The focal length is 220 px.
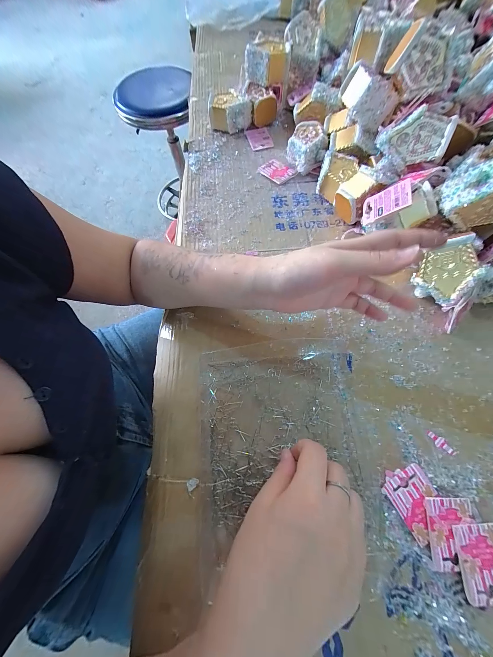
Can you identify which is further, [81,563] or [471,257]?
[81,563]

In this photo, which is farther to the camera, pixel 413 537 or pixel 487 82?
pixel 487 82

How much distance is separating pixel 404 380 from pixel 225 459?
23.6cm

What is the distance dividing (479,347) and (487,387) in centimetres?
5.1

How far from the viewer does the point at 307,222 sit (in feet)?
1.287

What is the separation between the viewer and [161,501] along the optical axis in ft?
0.804

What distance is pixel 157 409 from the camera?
288 mm

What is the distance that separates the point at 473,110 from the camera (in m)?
0.322

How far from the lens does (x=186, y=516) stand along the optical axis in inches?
9.36

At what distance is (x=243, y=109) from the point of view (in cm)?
45.5

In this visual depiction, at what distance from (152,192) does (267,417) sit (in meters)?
1.631

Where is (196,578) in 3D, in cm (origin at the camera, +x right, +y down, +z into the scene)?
(-4.9, 24.2, 21.6)

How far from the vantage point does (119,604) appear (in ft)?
0.983

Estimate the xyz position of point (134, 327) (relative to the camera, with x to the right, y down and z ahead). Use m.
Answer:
(-0.227, -0.001, 0.456)

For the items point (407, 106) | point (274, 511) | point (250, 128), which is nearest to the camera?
point (274, 511)

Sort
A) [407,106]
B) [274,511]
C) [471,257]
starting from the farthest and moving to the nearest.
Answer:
[407,106]
[471,257]
[274,511]

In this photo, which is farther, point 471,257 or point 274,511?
point 471,257

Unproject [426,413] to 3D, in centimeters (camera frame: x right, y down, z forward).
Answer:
(21.1, 10.0, 26.3)

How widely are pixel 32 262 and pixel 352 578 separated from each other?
332 millimetres

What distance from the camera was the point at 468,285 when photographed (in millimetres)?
267

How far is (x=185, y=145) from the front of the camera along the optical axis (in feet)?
1.616

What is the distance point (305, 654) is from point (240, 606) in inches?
1.72

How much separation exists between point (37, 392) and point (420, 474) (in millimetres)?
366
